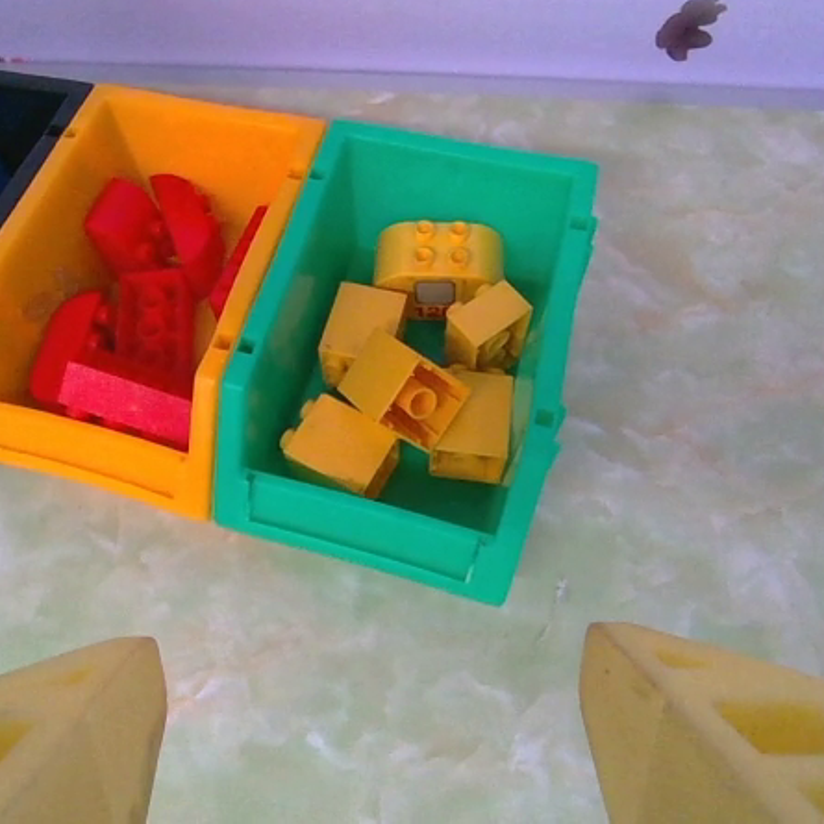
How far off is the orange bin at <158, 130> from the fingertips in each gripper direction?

Move 3.9 in left, 1.4 in up and 11.8 in forward.

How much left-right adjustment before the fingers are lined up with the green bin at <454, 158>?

For the green bin at <454, 158>: 1.6 in right.

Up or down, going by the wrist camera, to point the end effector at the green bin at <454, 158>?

Needs to go up.

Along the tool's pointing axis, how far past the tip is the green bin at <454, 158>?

About 10.0 in along the axis.

